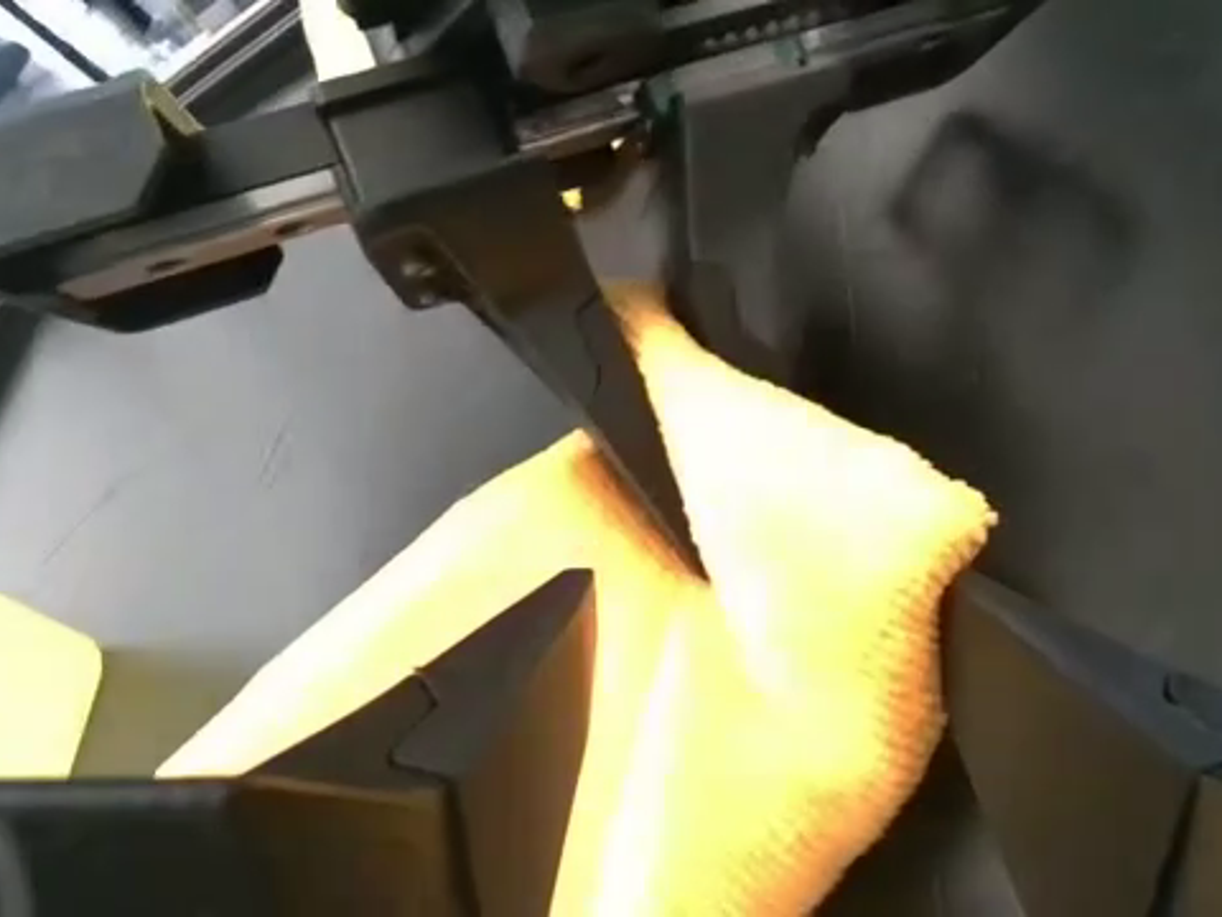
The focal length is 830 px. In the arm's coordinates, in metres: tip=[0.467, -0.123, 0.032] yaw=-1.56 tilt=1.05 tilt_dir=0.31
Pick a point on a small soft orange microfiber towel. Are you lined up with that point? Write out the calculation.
Small soft orange microfiber towel: at (759, 587)
Going straight down, the gripper lands at: (793, 636)
Gap right in the image ≈ -0.004 m
Gap up in the image ≈ 0.008 m
Image right, in the arm's axes = (cos(yaw), sin(yaw)) = (cos(-1.56), sin(-1.56)) = (0.011, -1.000)
Image up, in the arm's axes = (-sin(yaw), cos(yaw)) = (1.000, 0.011)
Move = gap right · image right + gap up · image up = -0.004 · (0.011, -1.000) + 0.008 · (1.000, 0.011) = (0.008, 0.004) m
Target = tip + move = (0.467, -0.123) + (0.008, 0.004) = (0.475, -0.119) m
Length of the move = √(0.008² + 0.004²) = 0.009 m
Lined up (within 0.02 m)? 0.009 < 0.02, so yes
